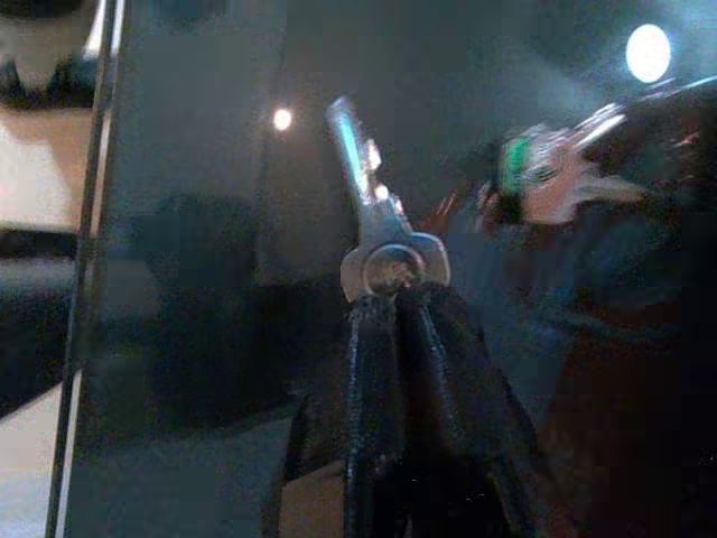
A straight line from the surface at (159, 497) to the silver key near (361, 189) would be 98 mm long.
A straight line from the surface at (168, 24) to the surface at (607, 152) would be 118 mm long.
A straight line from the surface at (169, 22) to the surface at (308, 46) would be 35 mm long.
